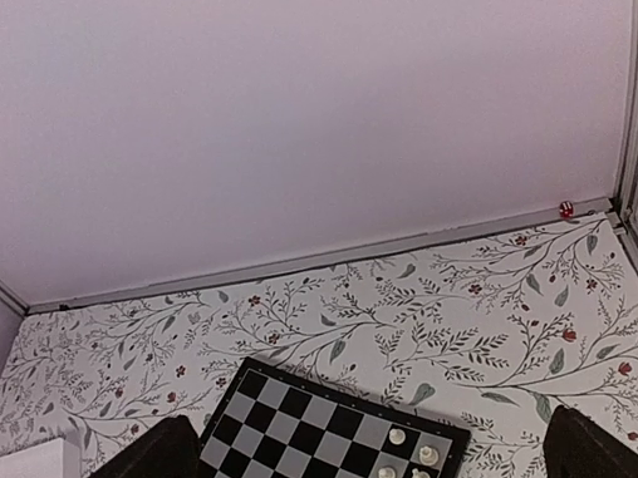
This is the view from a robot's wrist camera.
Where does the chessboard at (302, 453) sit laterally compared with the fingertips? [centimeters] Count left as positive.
6.4
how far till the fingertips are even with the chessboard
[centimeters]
19.8
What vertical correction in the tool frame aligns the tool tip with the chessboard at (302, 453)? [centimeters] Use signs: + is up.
-29.7
